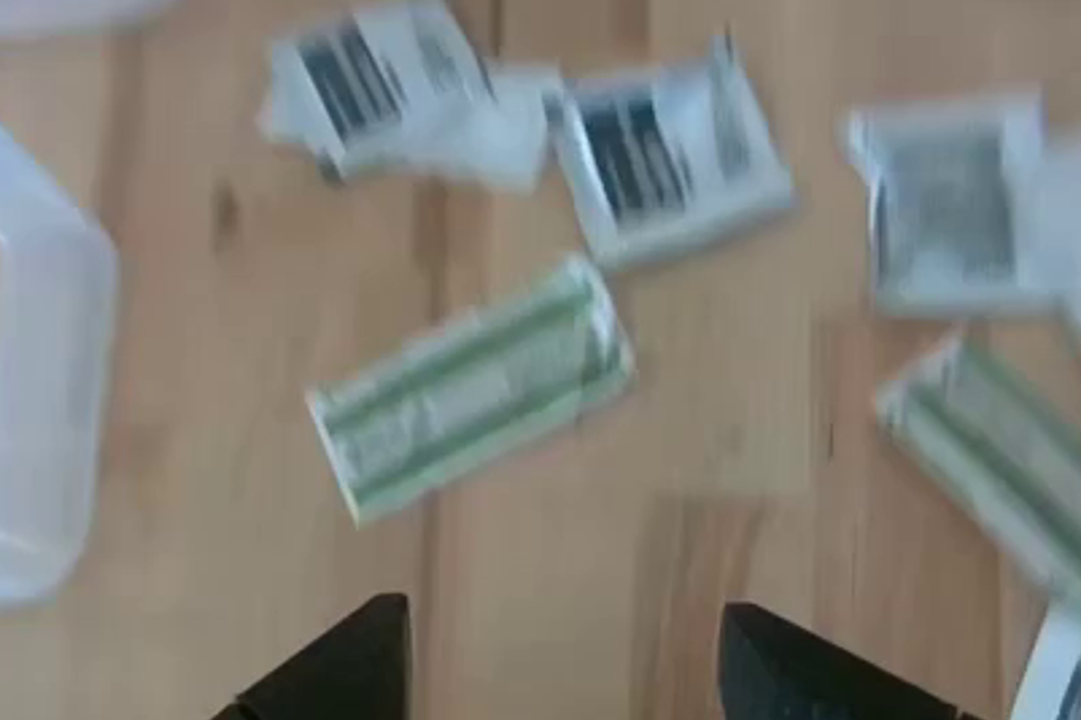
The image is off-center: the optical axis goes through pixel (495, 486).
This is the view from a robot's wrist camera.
What is the position of the green-printed strip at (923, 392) expressed in the camera frame? Axes: x right, y down, z forward. Answer in centimeters. -> (10.8, -2.4, 21.8)
Roughly where is the packet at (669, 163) relative to the camera, in centimeters? Use x right, y down, z forward for the axes and give x, y, z. -> (4.8, -8.9, 24.0)
